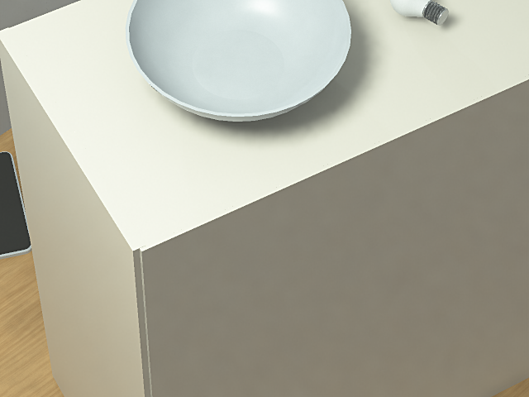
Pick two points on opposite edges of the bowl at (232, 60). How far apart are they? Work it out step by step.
Actual span ≈ 17.4 cm
Opposite edges: (132, 60), (344, 60)
Apparent span = 344 − 132 = 212 px
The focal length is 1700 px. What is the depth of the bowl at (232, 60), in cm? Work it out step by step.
Distance = focal length × actual span / apparent span = 1700 × 17.4 / 212 = 139.5 cm
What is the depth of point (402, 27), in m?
1.49
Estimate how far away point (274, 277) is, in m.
1.48
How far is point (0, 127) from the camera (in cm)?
263.5
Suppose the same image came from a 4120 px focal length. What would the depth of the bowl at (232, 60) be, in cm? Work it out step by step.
Distance = focal length × actual span / apparent span = 4120 × 17.4 / 212 = 338.2 cm
